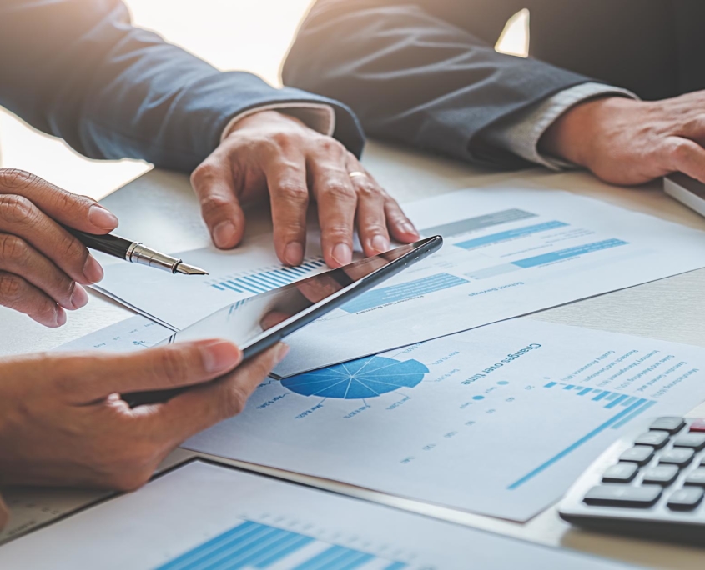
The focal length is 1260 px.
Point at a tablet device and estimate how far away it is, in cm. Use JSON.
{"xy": [293, 306], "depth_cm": 62.0}
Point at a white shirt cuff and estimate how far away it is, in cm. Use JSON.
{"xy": [543, 117], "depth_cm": 100.6}
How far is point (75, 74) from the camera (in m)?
1.069
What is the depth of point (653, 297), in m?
0.731
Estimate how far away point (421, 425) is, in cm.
60.2
